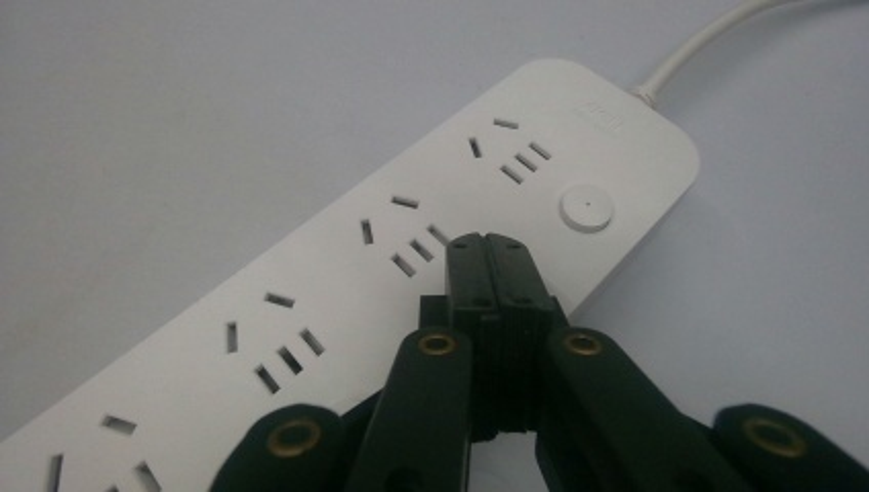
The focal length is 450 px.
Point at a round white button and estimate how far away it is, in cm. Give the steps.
Pixel: (589, 206)
Edge pixels: (560, 209), (613, 209)
Size in the image = 613 − 560 = 53 px
True size ≈ 1.5 cm
Depth = focal length × true size / size in the image = 450 × 1.5 / 53 = 12.7 cm
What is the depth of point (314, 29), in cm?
20.5
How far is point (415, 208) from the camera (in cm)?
12.4
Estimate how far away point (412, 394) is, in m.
0.061
